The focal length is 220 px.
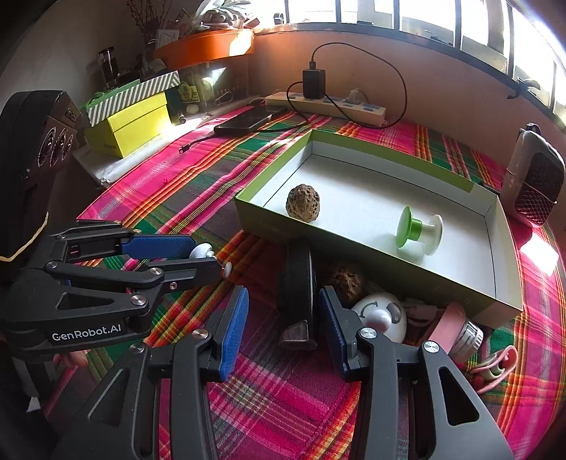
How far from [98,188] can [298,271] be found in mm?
419

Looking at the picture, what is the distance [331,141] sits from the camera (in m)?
0.23

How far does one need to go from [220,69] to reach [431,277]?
582 millimetres

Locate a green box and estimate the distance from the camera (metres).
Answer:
(269, 223), 0.153 metres

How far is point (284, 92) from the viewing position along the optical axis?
0.43m

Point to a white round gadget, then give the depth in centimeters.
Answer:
(380, 314), 10.3 centimeters

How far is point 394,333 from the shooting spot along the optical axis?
10.2 centimetres

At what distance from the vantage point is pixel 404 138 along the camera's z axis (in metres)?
0.31

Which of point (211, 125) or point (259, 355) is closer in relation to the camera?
point (259, 355)

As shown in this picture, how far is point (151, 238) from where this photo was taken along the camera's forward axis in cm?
13.7

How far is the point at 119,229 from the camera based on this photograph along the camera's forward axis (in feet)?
0.42

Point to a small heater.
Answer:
(534, 184)

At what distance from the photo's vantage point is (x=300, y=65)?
42.4cm

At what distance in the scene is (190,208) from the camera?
20.8 cm

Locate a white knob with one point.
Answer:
[201, 249]

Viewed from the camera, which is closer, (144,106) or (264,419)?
(264,419)

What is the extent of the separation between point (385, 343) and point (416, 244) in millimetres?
122

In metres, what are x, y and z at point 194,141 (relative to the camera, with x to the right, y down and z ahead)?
(-0.141, -0.155, 0.308)

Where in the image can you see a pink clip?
(496, 363)

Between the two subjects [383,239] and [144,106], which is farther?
[144,106]

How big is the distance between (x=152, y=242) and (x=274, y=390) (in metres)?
0.13

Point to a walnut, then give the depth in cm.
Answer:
(302, 204), 16.1 cm

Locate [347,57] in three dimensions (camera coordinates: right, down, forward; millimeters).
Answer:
(152, -415, 357)
